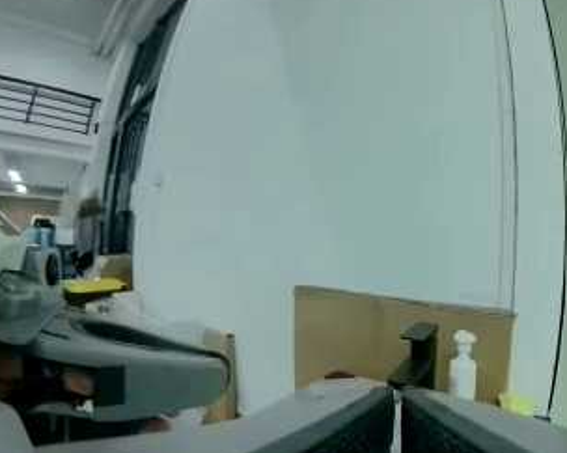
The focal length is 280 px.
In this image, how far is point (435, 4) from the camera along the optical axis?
0.637 meters

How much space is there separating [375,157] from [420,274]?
337 mm

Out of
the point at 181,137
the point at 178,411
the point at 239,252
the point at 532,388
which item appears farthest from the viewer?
the point at 181,137

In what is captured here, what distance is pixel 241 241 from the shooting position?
1116mm

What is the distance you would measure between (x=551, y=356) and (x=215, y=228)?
124.8 cm

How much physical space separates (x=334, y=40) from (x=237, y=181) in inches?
25.31

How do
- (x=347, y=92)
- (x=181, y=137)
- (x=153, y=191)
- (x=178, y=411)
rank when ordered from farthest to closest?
(x=153, y=191), (x=181, y=137), (x=347, y=92), (x=178, y=411)

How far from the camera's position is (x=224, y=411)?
42.10 inches

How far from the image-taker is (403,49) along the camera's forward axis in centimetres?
69.5

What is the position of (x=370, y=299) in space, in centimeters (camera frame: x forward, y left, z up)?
(64.3, -20.2, -17.8)

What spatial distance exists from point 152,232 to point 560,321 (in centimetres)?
208.8

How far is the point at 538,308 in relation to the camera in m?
0.359

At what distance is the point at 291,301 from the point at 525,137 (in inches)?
30.72

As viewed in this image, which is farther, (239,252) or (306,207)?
(239,252)

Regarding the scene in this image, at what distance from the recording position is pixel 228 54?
4.852ft

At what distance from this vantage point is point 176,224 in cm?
161.0

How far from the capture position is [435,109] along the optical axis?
23.65 inches

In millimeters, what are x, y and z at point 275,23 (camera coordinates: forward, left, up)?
(1213, 102, 930)

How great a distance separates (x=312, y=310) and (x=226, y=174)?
0.730 metres

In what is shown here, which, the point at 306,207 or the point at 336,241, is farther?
the point at 306,207

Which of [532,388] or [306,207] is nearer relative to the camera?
[532,388]

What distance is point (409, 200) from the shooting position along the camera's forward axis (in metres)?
0.624

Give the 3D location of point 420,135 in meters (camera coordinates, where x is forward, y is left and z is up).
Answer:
(0.623, -0.323, 0.237)
